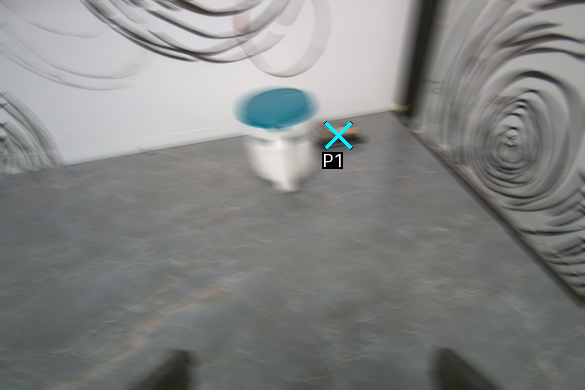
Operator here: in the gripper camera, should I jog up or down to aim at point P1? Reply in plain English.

In the picture, up.

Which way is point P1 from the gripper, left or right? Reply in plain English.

right

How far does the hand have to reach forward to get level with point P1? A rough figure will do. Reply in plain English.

It's 12 inches.

